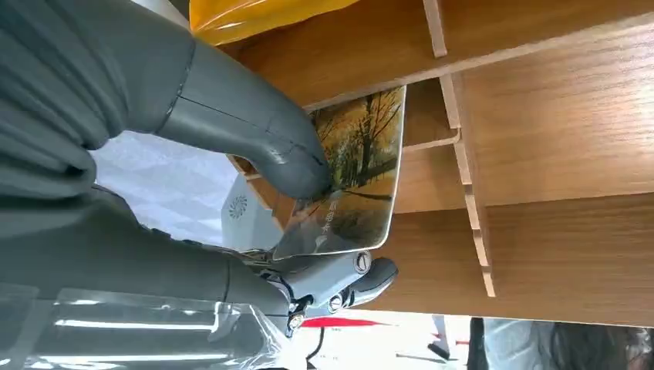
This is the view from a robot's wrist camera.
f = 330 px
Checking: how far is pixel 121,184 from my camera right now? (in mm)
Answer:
2576 mm.
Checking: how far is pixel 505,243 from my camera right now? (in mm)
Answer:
203 mm.
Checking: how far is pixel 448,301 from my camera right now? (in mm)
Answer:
202 mm.
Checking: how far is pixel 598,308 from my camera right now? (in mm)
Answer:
168 mm.
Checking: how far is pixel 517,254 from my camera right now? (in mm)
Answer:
197 mm.
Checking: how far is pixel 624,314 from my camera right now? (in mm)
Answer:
163 mm.
